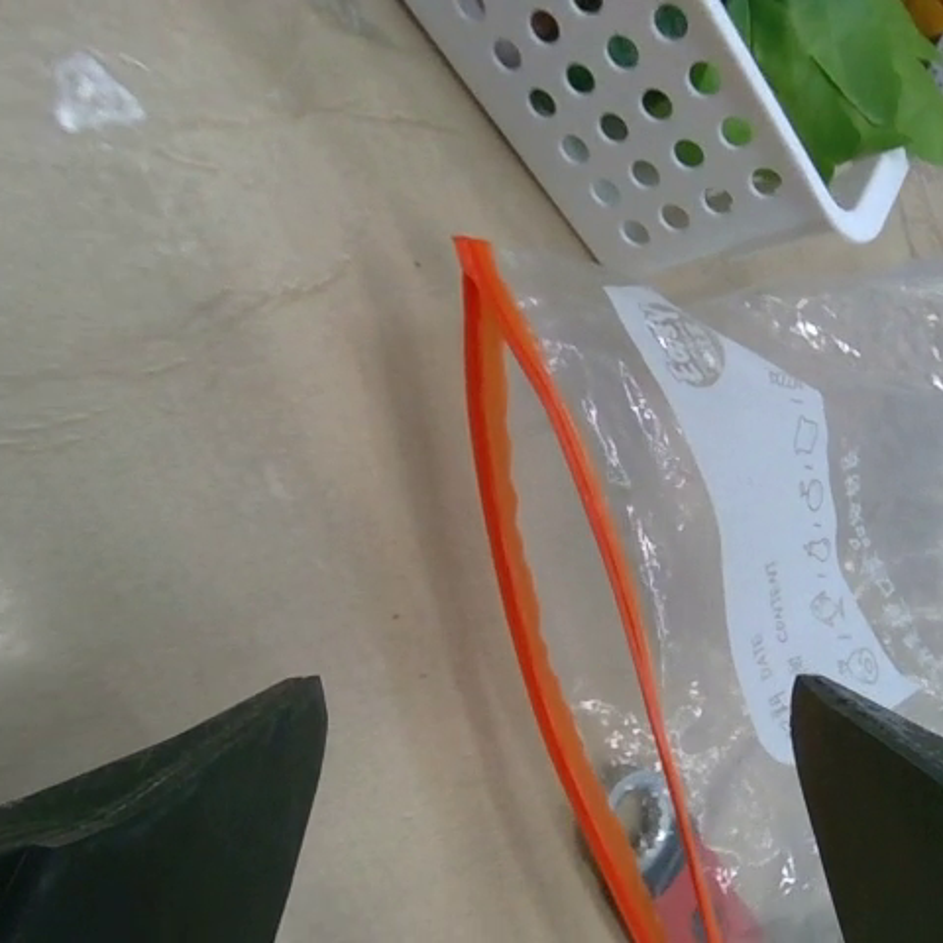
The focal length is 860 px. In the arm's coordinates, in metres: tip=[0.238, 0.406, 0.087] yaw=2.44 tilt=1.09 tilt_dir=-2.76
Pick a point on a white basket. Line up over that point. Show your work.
White basket: at (672, 197)
Going straight down, the gripper lands at: (345, 675)
Offset right in the picture ≈ 0.065 m
Offset up in the picture ≈ 0.124 m
Picture right, in the arm's axes = (cos(yaw), sin(yaw)) = (cos(2.44), sin(2.44)) = (-0.764, 0.645)
Picture up, in the arm's axes = (-sin(yaw), cos(yaw)) = (-0.645, -0.764)
Move = offset right × picture right + offset up × picture up = 0.065 × (-0.764, 0.645) + 0.124 × (-0.645, -0.764) = (-0.130, -0.053) m
Target = tip + move = (0.238, 0.406) + (-0.130, -0.053) = (0.108, 0.353) m
Length of the move = √((-0.130)² + (-0.053)²) = 0.140 m
Lined up before the move (within 0.02 m)? 0.140 ≥ 0.02, so no
